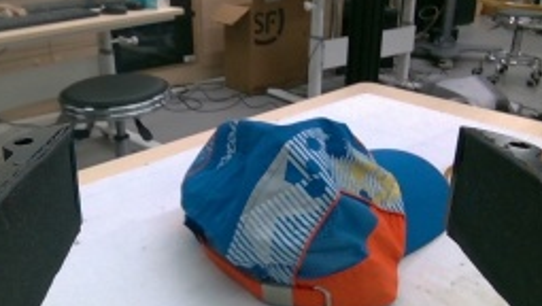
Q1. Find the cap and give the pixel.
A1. column 302, row 211

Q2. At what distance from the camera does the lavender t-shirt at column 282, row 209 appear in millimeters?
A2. I can't spot any lavender t-shirt.

